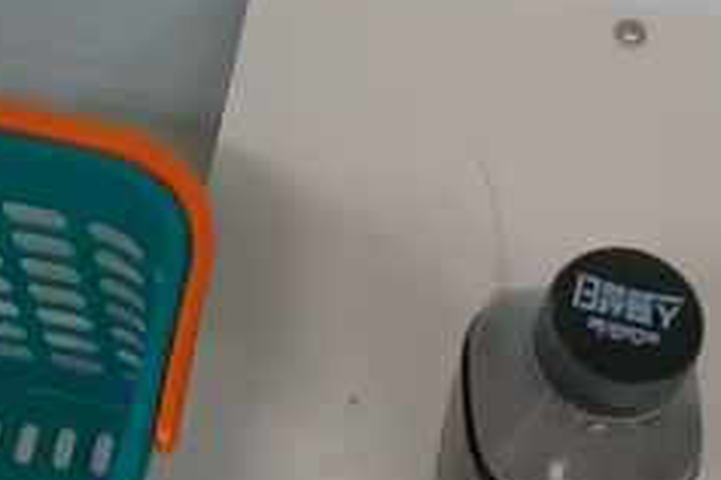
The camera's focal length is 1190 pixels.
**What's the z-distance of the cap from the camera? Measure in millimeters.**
286 mm

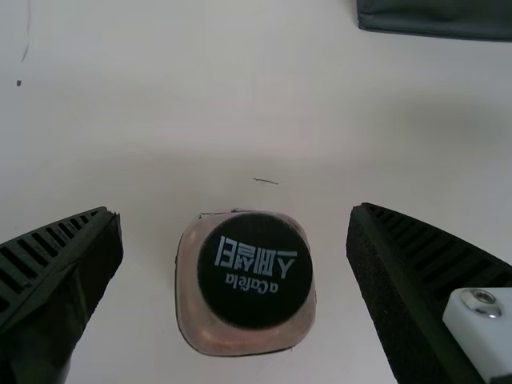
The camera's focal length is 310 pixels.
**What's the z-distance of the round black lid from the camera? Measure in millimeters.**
100 mm

